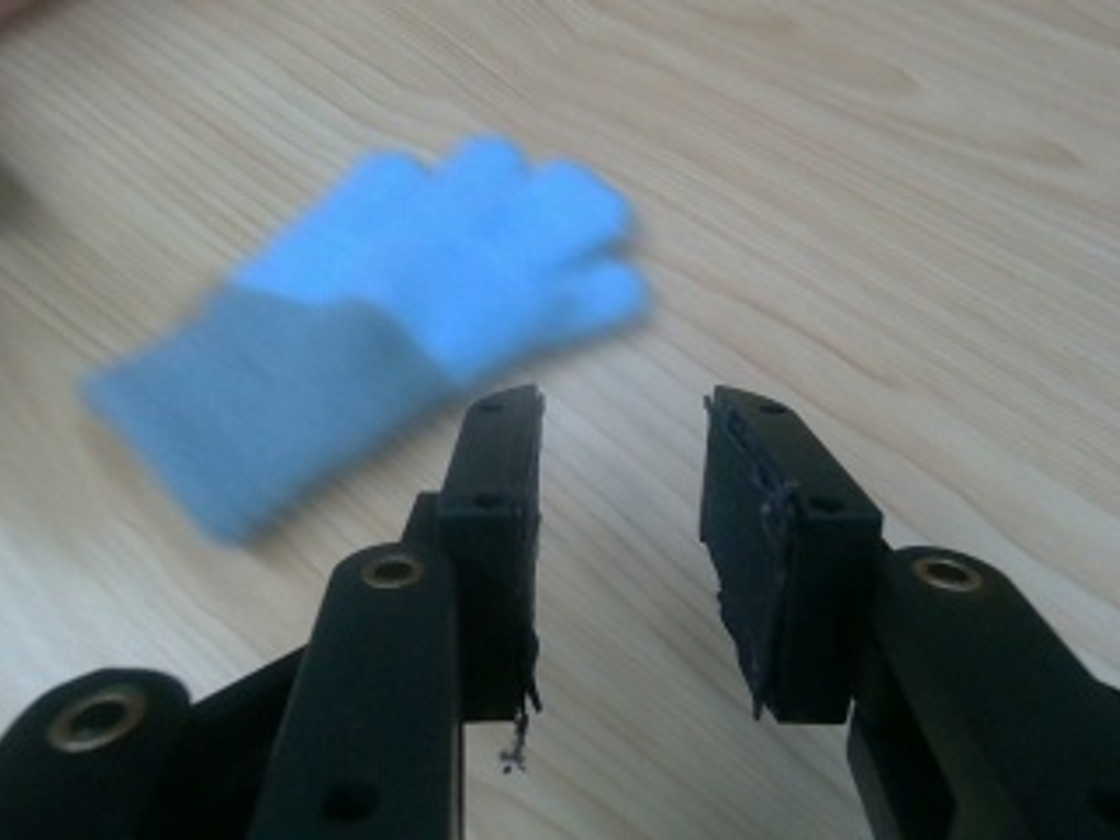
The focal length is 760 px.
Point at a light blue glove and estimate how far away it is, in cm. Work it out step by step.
Pixel: (449, 271)
Endpoints: (135, 446), (600, 181)
Size in pixels = √((600 - 135)² + (446 - 181)²) = 535 px
True size ≈ 12.9 cm
Depth = focal length · true size / size in pixels = 760 · 12.9 / 535 = 18.3 cm
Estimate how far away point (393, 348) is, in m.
0.17
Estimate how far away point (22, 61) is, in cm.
24.4
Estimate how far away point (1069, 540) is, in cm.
16.0
